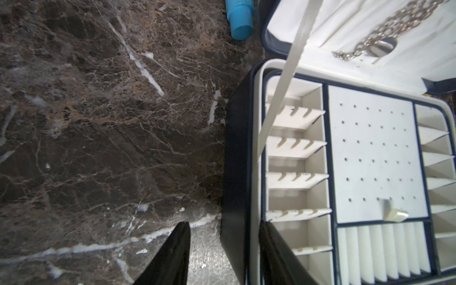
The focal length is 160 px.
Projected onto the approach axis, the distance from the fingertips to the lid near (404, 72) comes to 11 cm.
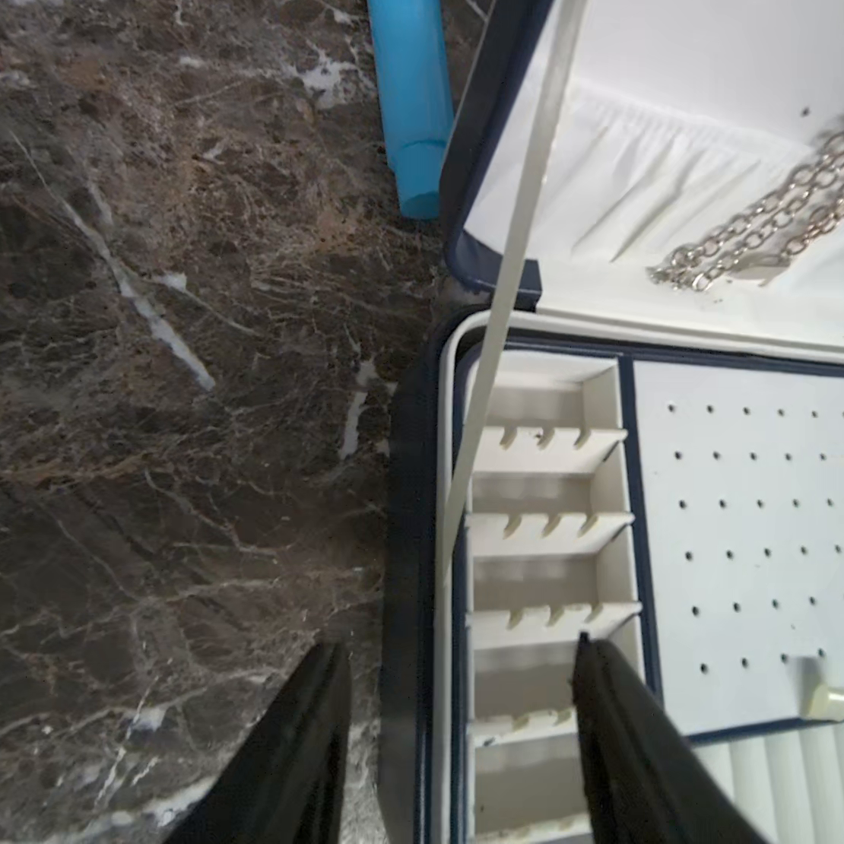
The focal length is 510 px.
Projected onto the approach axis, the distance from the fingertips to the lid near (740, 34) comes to 8 cm.
